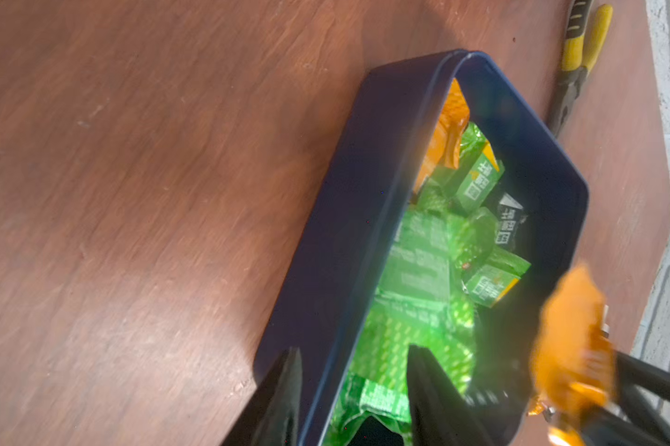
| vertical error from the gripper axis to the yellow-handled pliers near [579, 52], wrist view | 0.056m up |
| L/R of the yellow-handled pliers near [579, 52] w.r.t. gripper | right |
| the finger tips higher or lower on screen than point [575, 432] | higher |
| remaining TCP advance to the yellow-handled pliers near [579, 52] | 0.244m |
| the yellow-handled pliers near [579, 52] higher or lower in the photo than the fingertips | higher |
